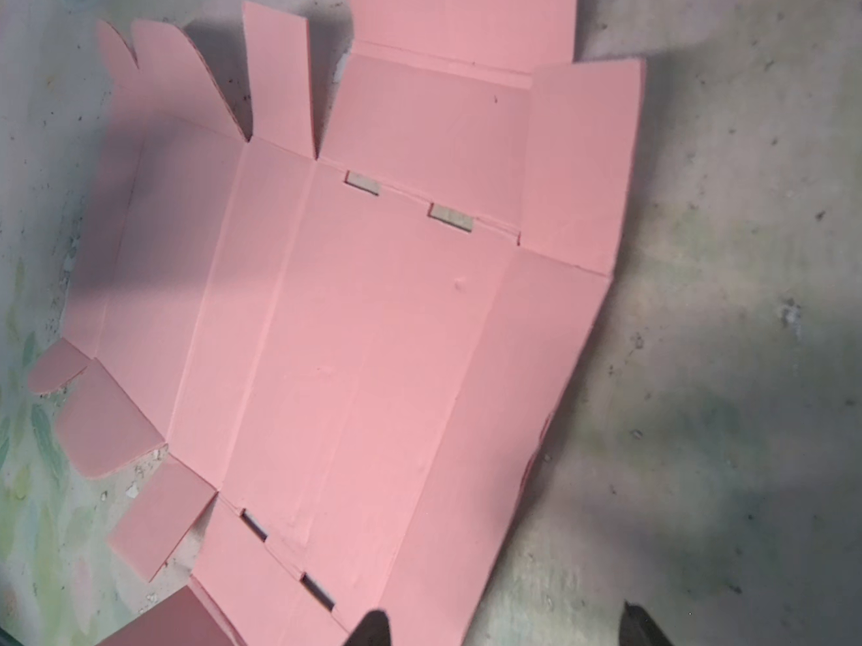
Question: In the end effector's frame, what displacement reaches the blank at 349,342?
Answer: 0.056 m left, 0.022 m up, 0.099 m forward

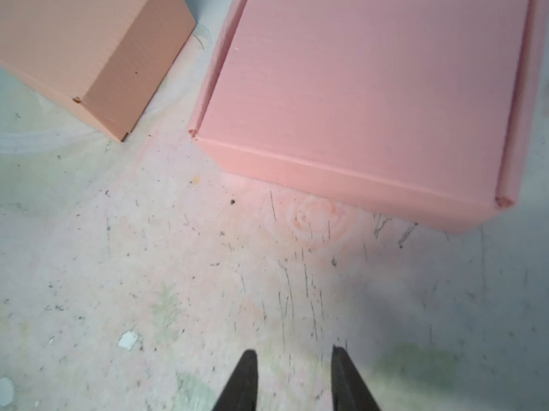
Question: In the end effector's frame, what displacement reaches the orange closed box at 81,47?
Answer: 0.138 m left, 0.102 m up, 0.144 m forward

